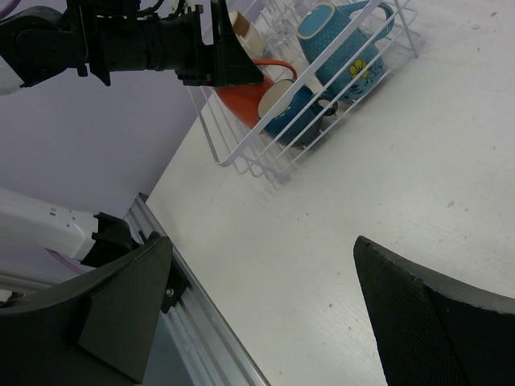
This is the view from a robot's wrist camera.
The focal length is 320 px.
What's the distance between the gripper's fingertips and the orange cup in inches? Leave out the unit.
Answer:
13.8
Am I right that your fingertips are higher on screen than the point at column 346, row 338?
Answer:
yes
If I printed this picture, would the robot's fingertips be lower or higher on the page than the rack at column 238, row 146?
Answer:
lower
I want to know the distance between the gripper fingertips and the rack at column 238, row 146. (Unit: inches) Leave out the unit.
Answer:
9.6
